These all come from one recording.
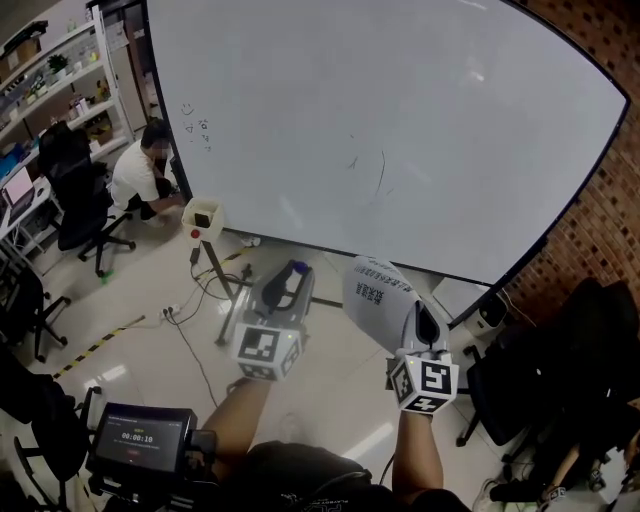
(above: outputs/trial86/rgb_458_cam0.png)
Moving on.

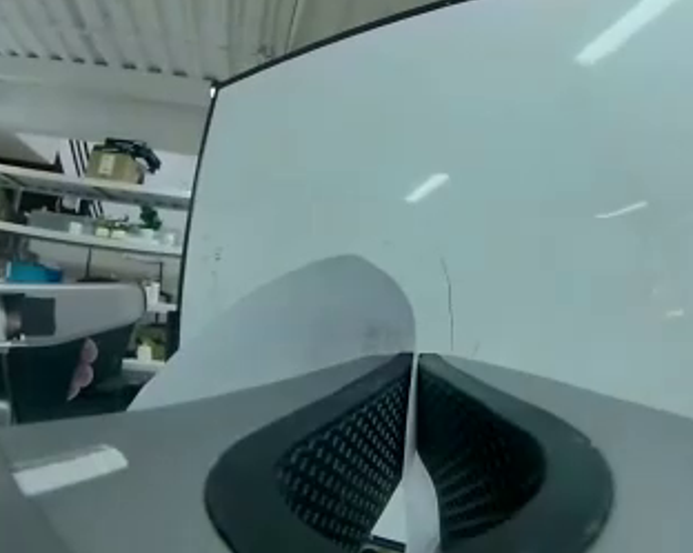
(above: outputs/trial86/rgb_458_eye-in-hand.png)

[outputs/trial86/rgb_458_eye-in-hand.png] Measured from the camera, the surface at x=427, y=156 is 443 millimetres away.
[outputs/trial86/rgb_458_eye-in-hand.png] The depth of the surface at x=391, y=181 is 473 millimetres.
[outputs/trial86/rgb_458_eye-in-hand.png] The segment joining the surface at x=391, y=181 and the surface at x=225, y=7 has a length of 2133 millimetres.
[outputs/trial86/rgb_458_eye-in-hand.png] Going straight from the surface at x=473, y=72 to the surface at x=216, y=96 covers 654 millimetres.
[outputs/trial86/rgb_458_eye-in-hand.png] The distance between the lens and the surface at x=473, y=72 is 401 millimetres.
